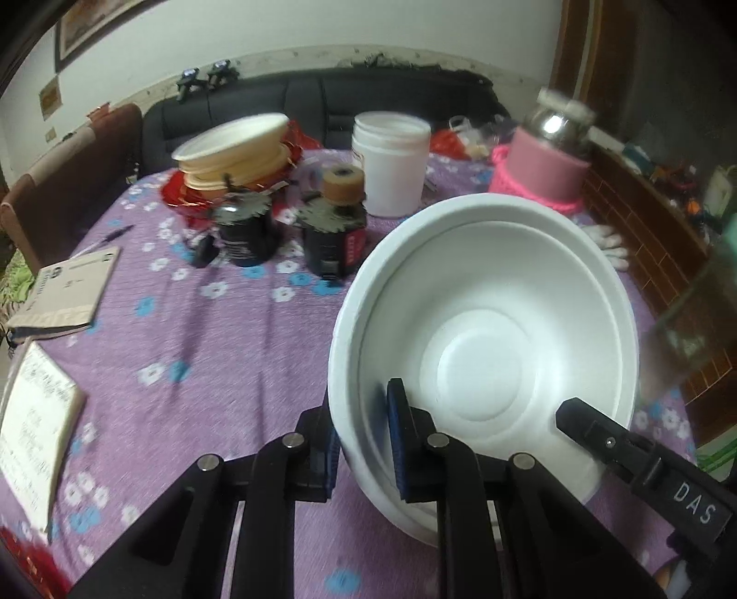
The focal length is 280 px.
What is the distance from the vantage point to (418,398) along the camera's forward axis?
0.444 ft

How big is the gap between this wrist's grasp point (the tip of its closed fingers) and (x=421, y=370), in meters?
0.031

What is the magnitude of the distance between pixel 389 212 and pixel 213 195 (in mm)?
204

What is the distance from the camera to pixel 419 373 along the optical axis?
14.0 cm

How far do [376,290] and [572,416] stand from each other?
0.113 meters

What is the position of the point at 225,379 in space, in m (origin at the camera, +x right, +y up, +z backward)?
(-0.102, -0.049, -0.186)

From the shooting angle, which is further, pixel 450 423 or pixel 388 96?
pixel 388 96

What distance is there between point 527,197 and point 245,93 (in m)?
1.288

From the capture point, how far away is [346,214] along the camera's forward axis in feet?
0.734

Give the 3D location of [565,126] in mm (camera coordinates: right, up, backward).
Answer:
(142, 131, -130)

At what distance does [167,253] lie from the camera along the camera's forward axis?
0.273m

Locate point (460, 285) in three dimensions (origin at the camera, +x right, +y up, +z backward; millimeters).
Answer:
(49, 13, -139)

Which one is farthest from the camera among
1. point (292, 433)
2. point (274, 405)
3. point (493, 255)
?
point (274, 405)

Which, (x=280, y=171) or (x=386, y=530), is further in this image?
(x=280, y=171)

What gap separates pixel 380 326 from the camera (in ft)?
0.400

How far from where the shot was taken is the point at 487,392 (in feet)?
0.457

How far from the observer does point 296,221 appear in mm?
230

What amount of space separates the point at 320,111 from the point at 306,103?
0.073 meters

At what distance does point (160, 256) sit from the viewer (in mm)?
269

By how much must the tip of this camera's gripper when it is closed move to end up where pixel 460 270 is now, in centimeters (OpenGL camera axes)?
(4.8, 5.5, -0.4)

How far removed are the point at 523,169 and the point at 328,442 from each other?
21.7 centimetres

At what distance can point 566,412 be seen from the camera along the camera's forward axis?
10.9 cm

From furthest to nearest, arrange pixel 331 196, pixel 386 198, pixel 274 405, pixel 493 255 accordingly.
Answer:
pixel 386 198 → pixel 331 196 → pixel 274 405 → pixel 493 255

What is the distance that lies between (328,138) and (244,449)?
121.3 cm

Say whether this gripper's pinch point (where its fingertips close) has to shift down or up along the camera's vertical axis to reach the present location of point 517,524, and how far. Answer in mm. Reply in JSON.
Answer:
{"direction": "down", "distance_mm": 19}

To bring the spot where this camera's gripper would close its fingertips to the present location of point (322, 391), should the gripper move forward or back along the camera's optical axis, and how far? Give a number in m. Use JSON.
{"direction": "forward", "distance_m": 0.056}
